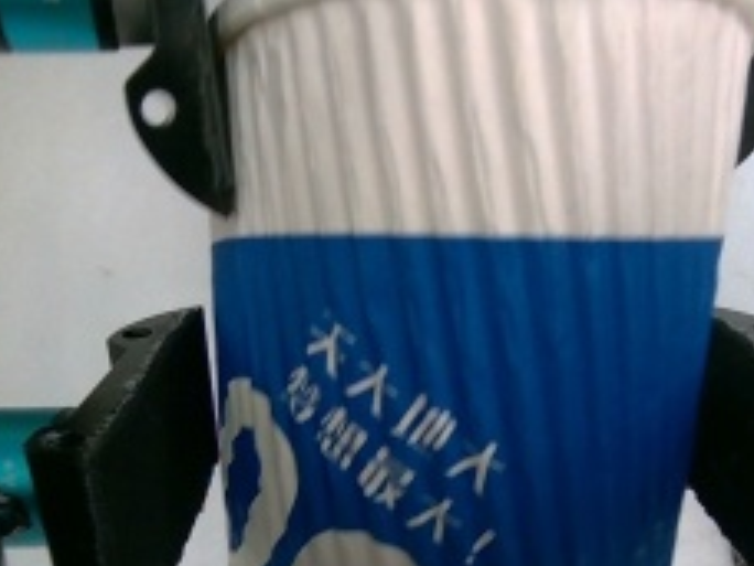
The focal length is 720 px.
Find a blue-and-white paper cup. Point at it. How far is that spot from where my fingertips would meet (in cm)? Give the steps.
Where the fingertips would meet: pixel (444, 434), depth ≈ 11.2 cm
Blue-and-white paper cup: pixel (487, 137), depth ≈ 5.8 cm
Forward = object depth - fingertip depth = 5.8 - 11.2 = -5.4 cm
Right of the fingertips ≈ -0.1 cm
Down from the fingertips ≈ -2.7 cm
Distance = √(forward² + right² + down²) = √((-5.4)² + (-0.1)² + (-2.7)²) = 6.0 cm
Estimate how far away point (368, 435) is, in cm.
6.7
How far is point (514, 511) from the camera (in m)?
0.068
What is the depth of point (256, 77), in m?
0.066
